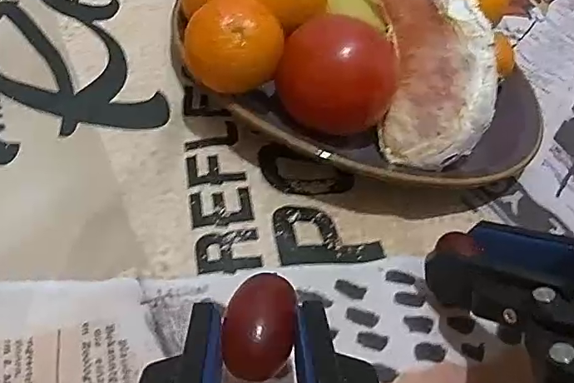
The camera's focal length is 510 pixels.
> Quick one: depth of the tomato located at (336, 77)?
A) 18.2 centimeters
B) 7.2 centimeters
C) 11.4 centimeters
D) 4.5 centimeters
A
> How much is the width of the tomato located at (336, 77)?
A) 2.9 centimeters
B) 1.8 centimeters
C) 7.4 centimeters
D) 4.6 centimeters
D
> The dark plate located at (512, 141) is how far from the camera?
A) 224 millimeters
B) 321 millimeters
A
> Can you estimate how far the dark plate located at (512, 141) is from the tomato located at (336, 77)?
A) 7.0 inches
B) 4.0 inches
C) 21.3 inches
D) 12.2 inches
B
